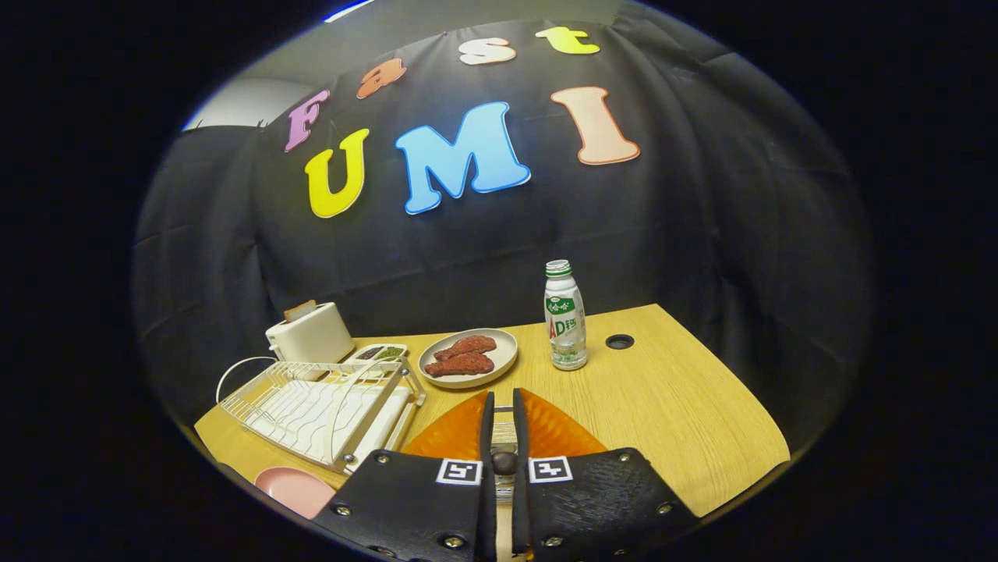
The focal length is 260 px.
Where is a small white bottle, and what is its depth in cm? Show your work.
Pixel: (565, 315)
Endpoints: (545, 317), (584, 312)
Span in the image = √((584 − 545)² + (317 − 312)²) = 39 px
Physical span ≈ 5.8 cm
Depth = focal length × physical span ÷ span in the image = 260 × 5.8 ÷ 39 = 38.7 cm
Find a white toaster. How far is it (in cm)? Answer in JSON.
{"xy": [312, 335], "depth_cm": 47.8}
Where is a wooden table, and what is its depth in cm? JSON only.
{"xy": [670, 407], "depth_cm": 24.2}
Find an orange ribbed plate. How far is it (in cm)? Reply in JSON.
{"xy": [557, 434], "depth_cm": 8.8}
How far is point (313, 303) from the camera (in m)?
0.56
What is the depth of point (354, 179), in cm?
60.7
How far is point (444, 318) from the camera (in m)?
0.68
